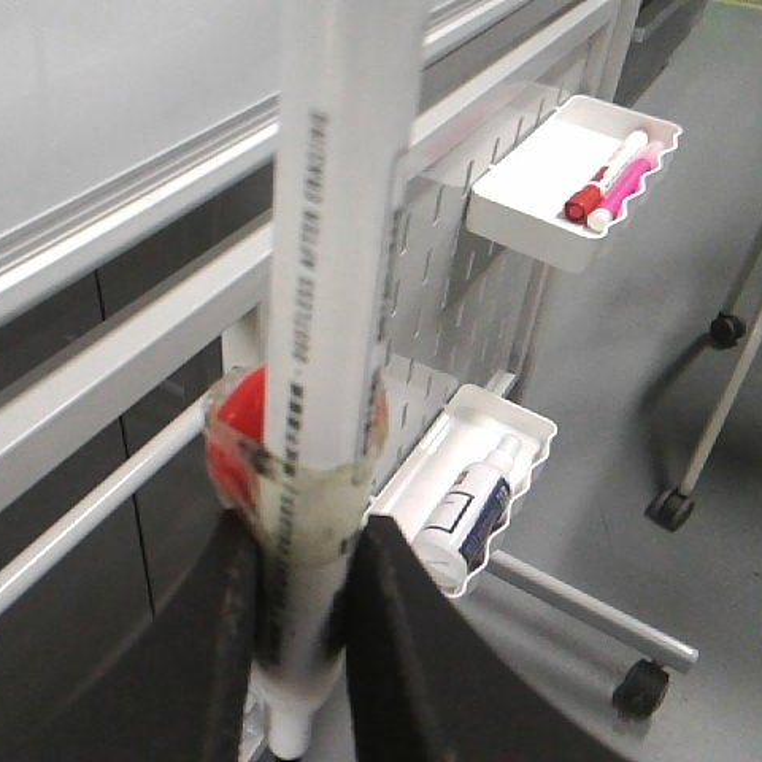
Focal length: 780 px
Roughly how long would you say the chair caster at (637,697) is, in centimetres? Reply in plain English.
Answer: Around 7.5 centimetres, longest side.
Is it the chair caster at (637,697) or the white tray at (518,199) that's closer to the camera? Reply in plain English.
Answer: Looks like the white tray.
